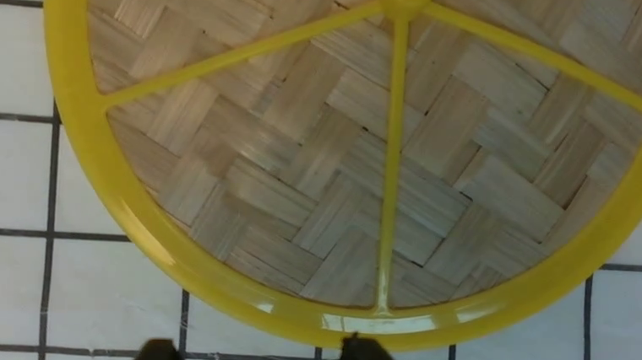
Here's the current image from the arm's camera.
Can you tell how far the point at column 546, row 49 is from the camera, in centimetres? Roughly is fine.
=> About 25 centimetres from the camera.
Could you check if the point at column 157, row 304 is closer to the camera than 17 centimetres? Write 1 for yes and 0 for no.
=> 0
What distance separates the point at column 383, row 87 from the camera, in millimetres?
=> Looks like 238 millimetres.
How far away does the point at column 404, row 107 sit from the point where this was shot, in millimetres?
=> Roughly 239 millimetres.
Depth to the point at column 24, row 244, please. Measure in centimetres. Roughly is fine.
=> It's roughly 25 centimetres from the lens.
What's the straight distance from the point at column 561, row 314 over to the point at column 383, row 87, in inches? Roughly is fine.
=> roughly 4 inches
